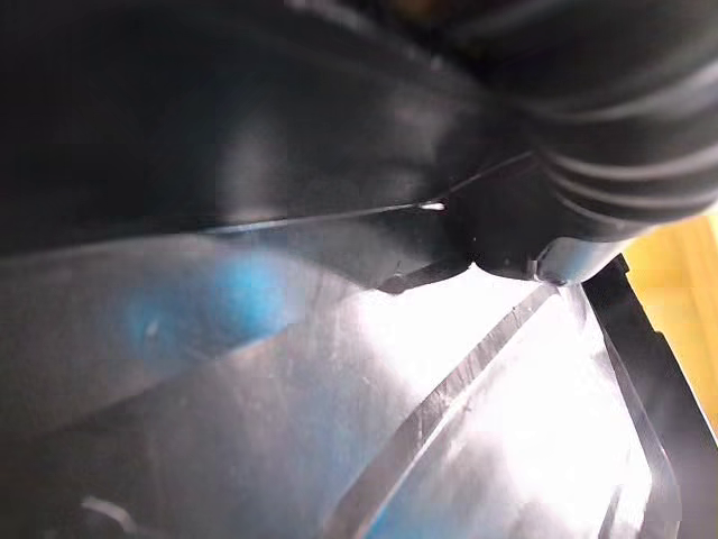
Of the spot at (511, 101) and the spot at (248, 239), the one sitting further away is the spot at (248, 239).
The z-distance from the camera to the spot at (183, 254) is 5.6 cm.
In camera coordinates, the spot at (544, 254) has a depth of 8.1 cm.
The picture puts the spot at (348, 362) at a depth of 7.2 cm.
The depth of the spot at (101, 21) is 3.0 cm.
